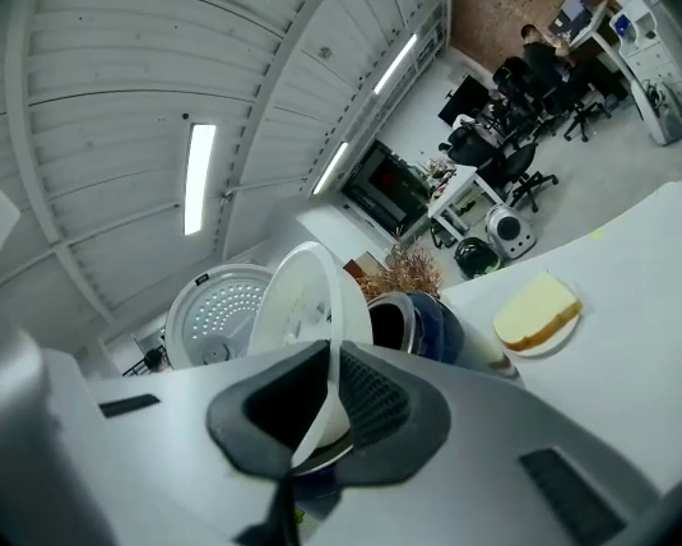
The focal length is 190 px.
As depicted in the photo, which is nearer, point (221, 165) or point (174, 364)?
point (174, 364)

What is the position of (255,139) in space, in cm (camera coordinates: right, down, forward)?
(-94.2, -144.3, 168.8)

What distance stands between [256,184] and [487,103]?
473.7 cm

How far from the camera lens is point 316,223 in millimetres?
3748

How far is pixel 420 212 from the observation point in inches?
176.11

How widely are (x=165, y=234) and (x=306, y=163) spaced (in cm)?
266.1

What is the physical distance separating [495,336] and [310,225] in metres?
3.608

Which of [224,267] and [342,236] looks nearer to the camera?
[224,267]

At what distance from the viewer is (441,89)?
2737 millimetres

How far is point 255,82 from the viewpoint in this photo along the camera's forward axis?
4.046 ft

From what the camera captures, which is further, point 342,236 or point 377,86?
point 342,236

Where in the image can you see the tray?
(302, 301)

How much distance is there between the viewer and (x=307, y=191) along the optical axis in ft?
12.932

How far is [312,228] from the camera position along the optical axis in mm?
3599

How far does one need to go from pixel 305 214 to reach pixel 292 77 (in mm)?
2487

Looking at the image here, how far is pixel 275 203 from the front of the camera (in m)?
3.530

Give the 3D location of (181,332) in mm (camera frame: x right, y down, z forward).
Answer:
(-257, 104, 255)

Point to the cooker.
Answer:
(432,328)

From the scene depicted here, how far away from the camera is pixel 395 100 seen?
3.120 meters
